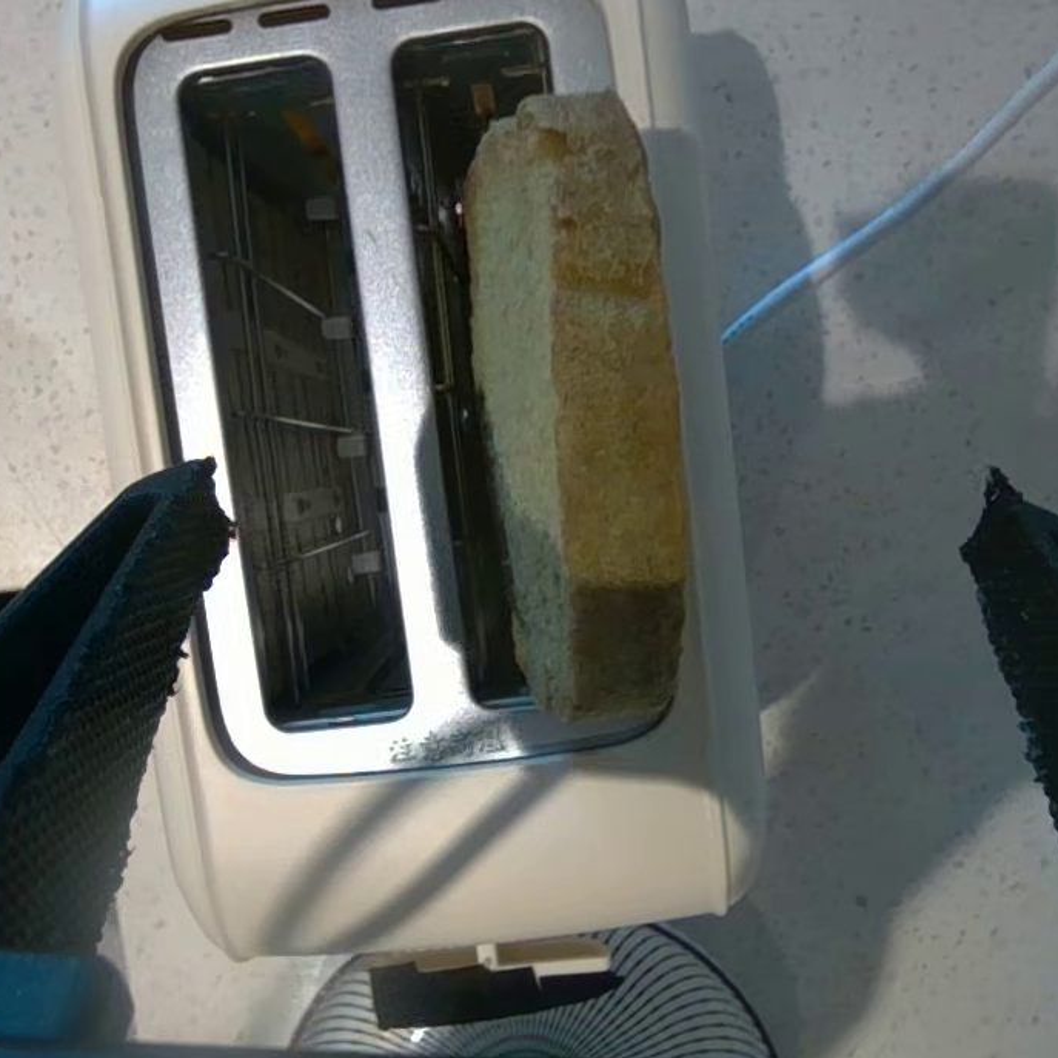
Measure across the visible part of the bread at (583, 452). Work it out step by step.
Physical span ≈ 8.8 cm
Endpoints: (541, 95), (615, 720)
Span in pixels = √((615 − 541)² + (720 − 95)²) = 629 px
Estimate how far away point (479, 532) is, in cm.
20.0
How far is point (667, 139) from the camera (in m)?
0.186
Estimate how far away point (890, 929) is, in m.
0.373
